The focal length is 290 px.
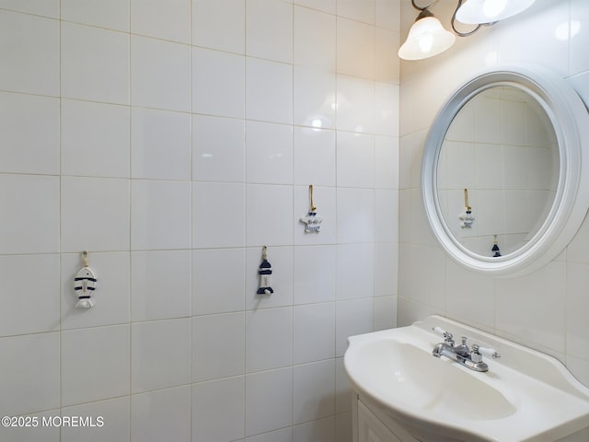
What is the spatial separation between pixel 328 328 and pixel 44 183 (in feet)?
4.00

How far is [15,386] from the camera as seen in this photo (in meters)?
0.94

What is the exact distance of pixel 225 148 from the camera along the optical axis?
1159mm

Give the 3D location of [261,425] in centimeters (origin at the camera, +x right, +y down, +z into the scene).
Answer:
(-14, 86, 122)

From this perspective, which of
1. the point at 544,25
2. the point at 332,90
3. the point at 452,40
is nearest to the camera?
the point at 544,25

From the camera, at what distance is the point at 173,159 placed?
1.09m

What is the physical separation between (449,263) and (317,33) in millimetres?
1151

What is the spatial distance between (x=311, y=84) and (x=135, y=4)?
714mm

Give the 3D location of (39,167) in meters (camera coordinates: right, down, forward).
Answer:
(-0.84, -0.18, 0.96)

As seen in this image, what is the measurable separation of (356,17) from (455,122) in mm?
693

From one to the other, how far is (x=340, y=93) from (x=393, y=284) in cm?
96

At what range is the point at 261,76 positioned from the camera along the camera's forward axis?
1.21 meters

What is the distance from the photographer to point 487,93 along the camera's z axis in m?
1.05

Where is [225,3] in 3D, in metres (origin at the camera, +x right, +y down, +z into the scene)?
(-0.28, -0.87, 1.15)

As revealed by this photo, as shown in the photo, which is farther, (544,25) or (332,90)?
(332,90)

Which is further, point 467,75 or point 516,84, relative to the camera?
point 467,75

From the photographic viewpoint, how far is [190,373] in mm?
1120

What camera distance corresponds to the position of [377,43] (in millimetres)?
1417

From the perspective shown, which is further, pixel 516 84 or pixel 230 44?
pixel 230 44

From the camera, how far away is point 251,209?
3.93 ft

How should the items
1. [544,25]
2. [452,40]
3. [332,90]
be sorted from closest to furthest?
[544,25], [452,40], [332,90]

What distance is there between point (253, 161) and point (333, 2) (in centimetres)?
83

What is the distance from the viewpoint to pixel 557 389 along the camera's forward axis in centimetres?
83
